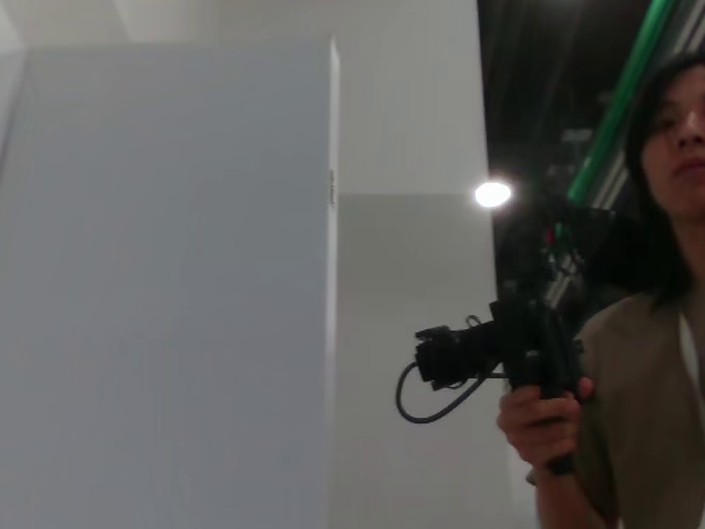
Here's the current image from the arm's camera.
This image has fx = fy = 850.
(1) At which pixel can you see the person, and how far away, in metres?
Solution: (687, 363), 1.025 meters
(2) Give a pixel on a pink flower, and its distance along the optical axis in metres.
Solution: I don't see the pink flower anywhere in the frame.
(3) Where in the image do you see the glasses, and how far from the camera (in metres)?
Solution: I don't see the glasses anywhere in the frame.
